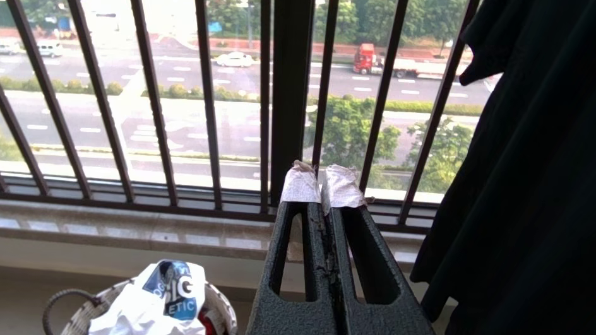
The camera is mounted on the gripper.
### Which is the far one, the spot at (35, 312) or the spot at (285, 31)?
the spot at (35, 312)

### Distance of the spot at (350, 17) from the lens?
~785 mm

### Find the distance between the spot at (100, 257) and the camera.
~1252 mm

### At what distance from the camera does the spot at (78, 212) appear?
~1242 mm

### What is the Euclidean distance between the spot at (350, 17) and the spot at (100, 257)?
~1028 mm

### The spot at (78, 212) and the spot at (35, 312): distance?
~365 mm

